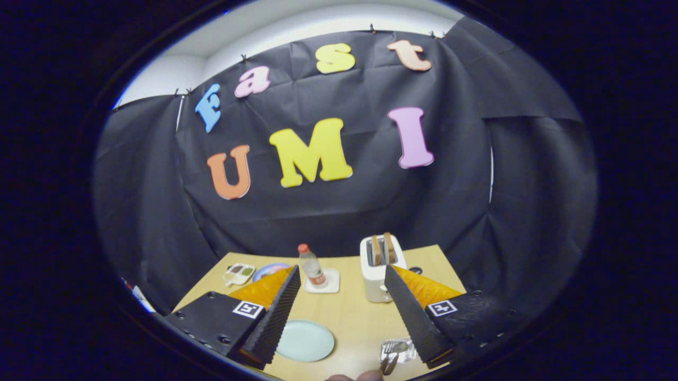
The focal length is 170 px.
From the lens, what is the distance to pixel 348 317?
377 mm

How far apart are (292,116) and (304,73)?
0.904 feet

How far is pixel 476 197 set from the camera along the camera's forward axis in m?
0.680

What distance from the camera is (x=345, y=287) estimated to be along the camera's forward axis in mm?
524

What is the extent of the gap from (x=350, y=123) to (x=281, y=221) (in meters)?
0.631

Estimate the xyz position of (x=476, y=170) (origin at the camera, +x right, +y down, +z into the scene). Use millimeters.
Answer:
(654, -132, 641)

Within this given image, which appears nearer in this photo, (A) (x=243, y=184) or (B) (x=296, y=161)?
(B) (x=296, y=161)

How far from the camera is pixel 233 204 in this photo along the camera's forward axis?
2.692 ft

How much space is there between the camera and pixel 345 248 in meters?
0.832

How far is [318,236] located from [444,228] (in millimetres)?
652

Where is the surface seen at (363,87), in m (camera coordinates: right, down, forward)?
(0.087, -0.539, 0.608)

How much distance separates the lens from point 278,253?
0.875m

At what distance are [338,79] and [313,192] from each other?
62.4 centimetres

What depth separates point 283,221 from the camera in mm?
821

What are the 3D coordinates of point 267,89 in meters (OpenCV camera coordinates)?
(-0.391, -0.610, 0.641)

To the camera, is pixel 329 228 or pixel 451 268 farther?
pixel 329 228

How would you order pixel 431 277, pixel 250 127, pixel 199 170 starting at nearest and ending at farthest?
1. pixel 431 277
2. pixel 250 127
3. pixel 199 170

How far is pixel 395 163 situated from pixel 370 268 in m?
0.492

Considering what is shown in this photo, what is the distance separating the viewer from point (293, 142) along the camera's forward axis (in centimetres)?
71.6

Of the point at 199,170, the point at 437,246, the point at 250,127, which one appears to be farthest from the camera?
the point at 199,170

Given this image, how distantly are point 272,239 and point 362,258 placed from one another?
601mm

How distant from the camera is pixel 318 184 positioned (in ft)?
2.494
